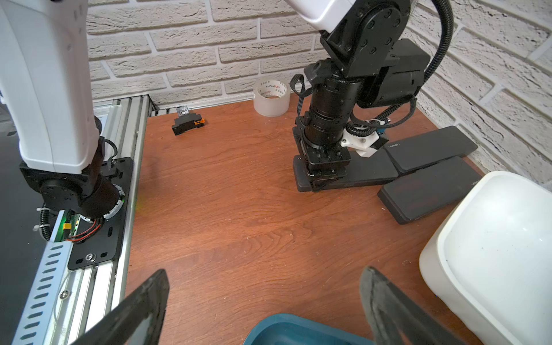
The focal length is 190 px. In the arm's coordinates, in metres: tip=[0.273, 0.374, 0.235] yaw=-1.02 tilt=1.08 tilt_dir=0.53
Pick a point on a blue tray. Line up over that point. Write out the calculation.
Blue tray: at (313, 333)
Spot straight below the gripper: (261, 305)
Error right in the picture ≈ 0.057 m
Error up in the picture ≈ -0.027 m
Picture right, in the arm's axes = (cos(yaw), sin(yaw)) = (cos(-1.02), sin(-1.02)) = (0.523, -0.852)
Picture up, in the arm's axes = (-sin(yaw), cos(yaw)) = (0.852, 0.523)
Move = error right × picture right + error up × picture up = 0.057 × (0.523, -0.852) + (-0.027) × (0.852, 0.523) = (0.007, -0.063) m
New position = tip + move = (0.273, 0.374) + (0.007, -0.063) = (0.280, 0.311) m
Length of the move = √(0.007² + (-0.063)²) = 0.063 m
Lined up to begin with (within 0.02 m)? 0.063 ≥ 0.02, so no
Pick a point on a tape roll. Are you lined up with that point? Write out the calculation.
Tape roll: at (271, 107)
Spot straight below the gripper: (261, 305)
Error right in the picture ≈ 0.014 m
Error up in the picture ≈ 0.386 m
Picture right, in the arm's axes = (cos(yaw), sin(yaw)) = (cos(-1.02), sin(-1.02)) = (0.523, -0.852)
Picture up, in the arm's axes = (-sin(yaw), cos(yaw)) = (0.852, 0.523)
Move = error right × picture right + error up × picture up = 0.014 × (0.523, -0.852) + 0.386 × (0.852, 0.523) = (0.336, 0.190) m
New position = tip + move = (0.273, 0.374) + (0.336, 0.190) = (0.609, 0.564) m
Length of the move = √(0.336² + 0.190²) = 0.386 m
Lined up (within 0.02 m)? 0.386 ≥ 0.02, so no
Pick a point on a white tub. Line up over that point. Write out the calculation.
White tub: at (486, 258)
Spot straight below the gripper: (261, 305)
Error right in the picture ≈ 0.358 m
Error up in the picture ≈ 0.062 m
Picture right, in the arm's axes = (cos(yaw), sin(yaw)) = (cos(-1.02), sin(-1.02)) = (0.523, -0.852)
Picture up, in the arm's axes = (-sin(yaw), cos(yaw)) = (0.852, 0.523)
Move = error right × picture right + error up × picture up = 0.358 × (0.523, -0.852) + 0.062 × (0.852, 0.523) = (0.240, -0.273) m
New position = tip + move = (0.273, 0.374) + (0.240, -0.273) = (0.513, 0.101) m
Length of the move = √(0.240² + (-0.273)²) = 0.363 m
Lined up to begin with (within 0.02 m)? 0.363 ≥ 0.02, so no
